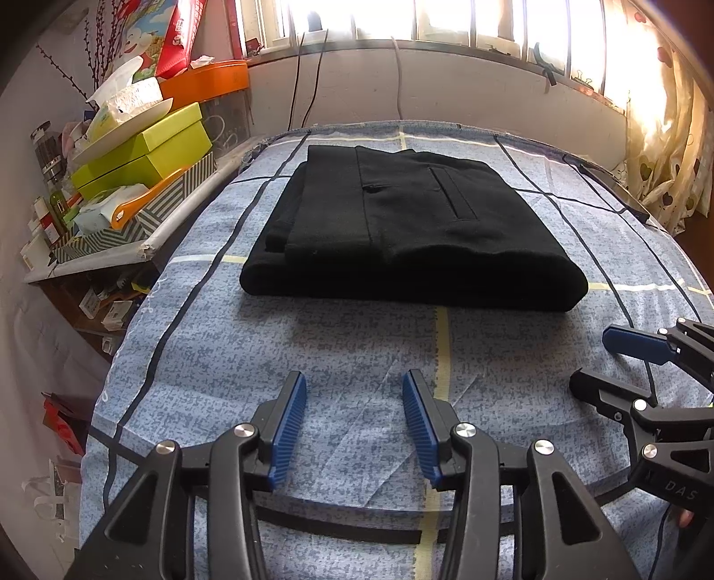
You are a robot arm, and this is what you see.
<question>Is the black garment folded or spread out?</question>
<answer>The black garment is folded.</answer>
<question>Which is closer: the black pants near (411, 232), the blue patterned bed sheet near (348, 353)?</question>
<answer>blue patterned bed sheet</answer>
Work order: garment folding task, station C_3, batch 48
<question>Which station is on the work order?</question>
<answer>The work order lists station C_3.</answer>
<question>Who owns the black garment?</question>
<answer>I can't tell from the photo who owns it.</answer>
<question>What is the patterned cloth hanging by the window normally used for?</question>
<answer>It's a curtain, normally used to cover the window and block light.</answer>
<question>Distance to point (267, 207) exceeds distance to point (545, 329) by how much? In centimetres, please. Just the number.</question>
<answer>10.2</answer>
